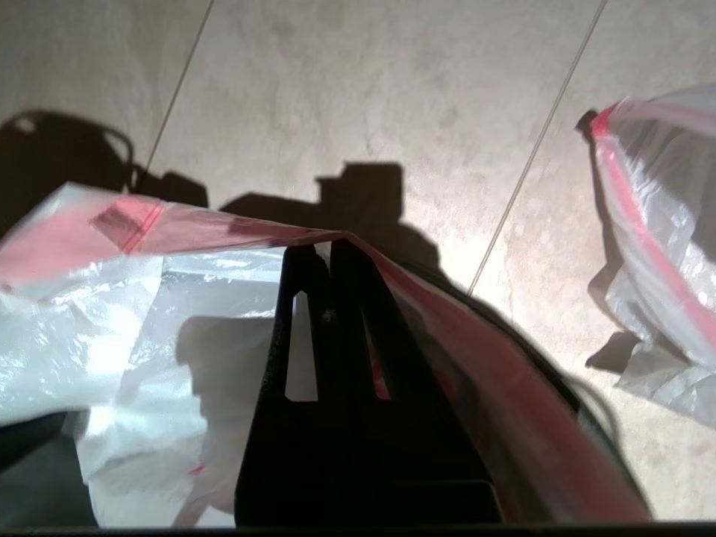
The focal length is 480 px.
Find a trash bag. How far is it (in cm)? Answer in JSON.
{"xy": [681, 142], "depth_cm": 33.3}
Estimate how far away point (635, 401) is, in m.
0.368
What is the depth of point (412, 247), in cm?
39.8
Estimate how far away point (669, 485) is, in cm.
36.5
